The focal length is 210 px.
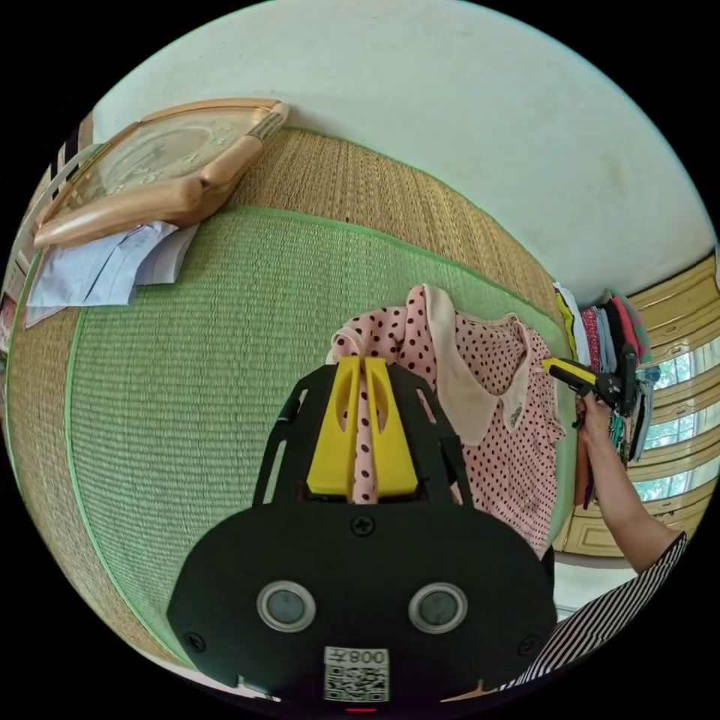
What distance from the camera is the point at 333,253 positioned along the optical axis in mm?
217

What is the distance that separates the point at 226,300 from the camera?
6.41 inches

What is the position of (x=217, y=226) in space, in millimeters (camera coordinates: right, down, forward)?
(-159, -150, 164)

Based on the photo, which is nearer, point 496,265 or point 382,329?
point 382,329

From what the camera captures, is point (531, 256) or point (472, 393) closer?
point (472, 393)

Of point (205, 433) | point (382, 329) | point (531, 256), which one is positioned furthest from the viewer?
point (531, 256)

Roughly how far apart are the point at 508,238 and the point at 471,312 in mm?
411

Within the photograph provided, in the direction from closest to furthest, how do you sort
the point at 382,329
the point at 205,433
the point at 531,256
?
the point at 205,433 < the point at 382,329 < the point at 531,256

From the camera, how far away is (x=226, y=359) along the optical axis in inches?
6.16

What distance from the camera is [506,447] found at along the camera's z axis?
27.1cm

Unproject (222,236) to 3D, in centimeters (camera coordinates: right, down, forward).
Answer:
(-14.9, -13.4, 16.6)

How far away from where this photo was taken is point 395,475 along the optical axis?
2.54 inches

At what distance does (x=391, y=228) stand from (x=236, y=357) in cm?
26.1

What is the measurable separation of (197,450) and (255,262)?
0.589 feet

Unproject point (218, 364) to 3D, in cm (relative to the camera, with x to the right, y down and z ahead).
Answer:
(-12.3, -0.1, 15.3)

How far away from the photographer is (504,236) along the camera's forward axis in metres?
0.447

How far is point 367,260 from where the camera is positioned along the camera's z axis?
23.1 cm

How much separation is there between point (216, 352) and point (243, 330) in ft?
0.100

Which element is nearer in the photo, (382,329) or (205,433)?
(205,433)

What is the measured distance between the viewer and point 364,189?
0.259 meters

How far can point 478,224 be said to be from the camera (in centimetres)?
38.9

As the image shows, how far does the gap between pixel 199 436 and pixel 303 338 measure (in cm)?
12.5
